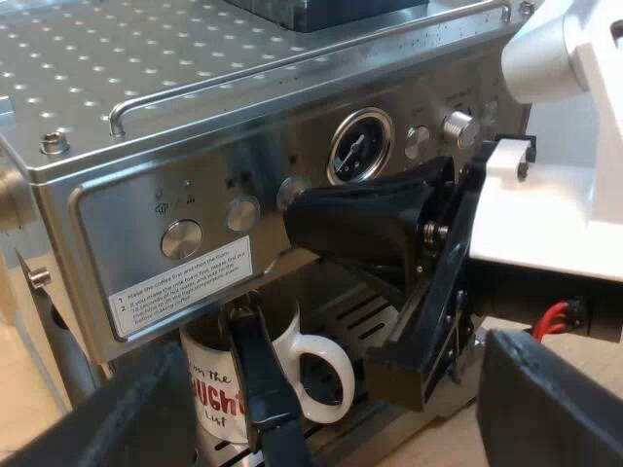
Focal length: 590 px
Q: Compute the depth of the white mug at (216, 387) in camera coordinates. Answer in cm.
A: Looking through the camera, the white mug at (216, 387) is about 38.8 centimeters away.
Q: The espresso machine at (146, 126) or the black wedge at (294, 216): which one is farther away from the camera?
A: Between the espresso machine at (146, 126) and the black wedge at (294, 216), the more distant from the lens is the black wedge.
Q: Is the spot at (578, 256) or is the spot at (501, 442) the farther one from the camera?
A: As for the spot at (578, 256) and the spot at (501, 442), the farther away is the spot at (578, 256).
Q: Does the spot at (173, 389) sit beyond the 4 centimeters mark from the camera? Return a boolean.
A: true
